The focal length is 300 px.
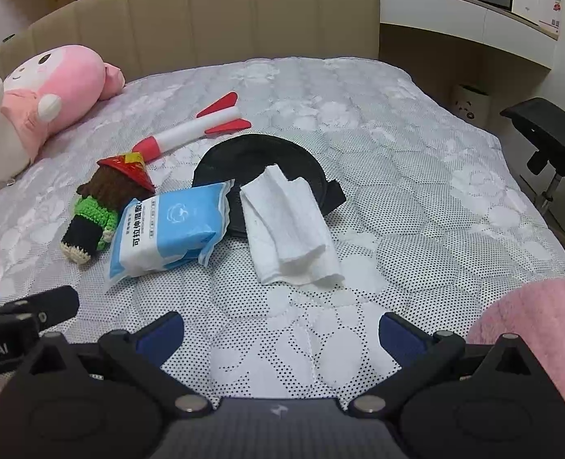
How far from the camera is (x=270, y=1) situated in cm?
64.2

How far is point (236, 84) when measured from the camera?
0.578 metres

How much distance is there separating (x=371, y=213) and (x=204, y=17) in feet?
2.401

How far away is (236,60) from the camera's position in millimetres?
744

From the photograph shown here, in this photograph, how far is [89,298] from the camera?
0.226m

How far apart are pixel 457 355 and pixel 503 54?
66.96 inches

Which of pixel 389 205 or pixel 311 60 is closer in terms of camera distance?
pixel 389 205

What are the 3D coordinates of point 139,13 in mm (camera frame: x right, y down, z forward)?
(-392, -609, 617)

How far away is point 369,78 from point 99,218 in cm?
59.5

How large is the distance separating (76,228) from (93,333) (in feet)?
0.360

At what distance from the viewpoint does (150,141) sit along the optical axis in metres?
0.356

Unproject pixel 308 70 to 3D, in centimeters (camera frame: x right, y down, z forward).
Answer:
(5.9, -36.7, 63.3)

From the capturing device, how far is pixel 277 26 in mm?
689

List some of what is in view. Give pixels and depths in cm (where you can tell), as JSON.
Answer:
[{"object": "black chair", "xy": [553, 140]}, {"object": "folded white wipe", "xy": [292, 230], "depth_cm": 23.5}, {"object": "shallow black container", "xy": [263, 156], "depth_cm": 27.8}]

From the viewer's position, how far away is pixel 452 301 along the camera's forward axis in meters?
0.208

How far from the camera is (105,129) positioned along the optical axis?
1.584 ft

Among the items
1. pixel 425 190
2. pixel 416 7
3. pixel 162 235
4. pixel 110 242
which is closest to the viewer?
pixel 162 235

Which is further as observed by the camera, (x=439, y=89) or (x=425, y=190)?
(x=439, y=89)
